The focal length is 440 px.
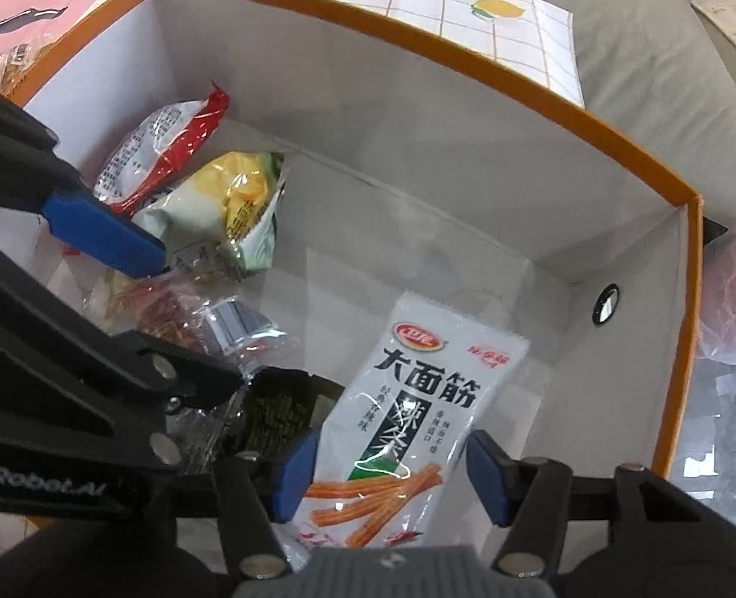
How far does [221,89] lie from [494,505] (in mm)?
229

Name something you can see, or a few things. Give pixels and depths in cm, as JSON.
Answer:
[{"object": "dark green packet", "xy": [277, 402], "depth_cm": 17.6}]

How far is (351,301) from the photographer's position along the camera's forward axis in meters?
0.234

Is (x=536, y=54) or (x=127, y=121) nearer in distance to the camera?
(x=127, y=121)

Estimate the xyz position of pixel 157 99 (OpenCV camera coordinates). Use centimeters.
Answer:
(-13.4, -12.9, 23.7)

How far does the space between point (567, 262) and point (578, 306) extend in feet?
0.082

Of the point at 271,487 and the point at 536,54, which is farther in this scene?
the point at 536,54

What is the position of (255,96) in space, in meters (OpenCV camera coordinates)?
(-0.063, -0.113, 0.222)

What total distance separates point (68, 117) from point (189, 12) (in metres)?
0.082

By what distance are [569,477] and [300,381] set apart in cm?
12.2

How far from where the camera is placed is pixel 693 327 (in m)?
0.127

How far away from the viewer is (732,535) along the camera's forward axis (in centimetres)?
4.5

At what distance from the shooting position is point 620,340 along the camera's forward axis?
0.171 m

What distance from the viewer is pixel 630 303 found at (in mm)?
175

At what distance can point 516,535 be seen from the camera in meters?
0.060

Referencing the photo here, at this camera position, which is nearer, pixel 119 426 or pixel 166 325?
pixel 119 426

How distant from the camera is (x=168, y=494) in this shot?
0.076 metres

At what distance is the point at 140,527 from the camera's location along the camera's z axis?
62mm
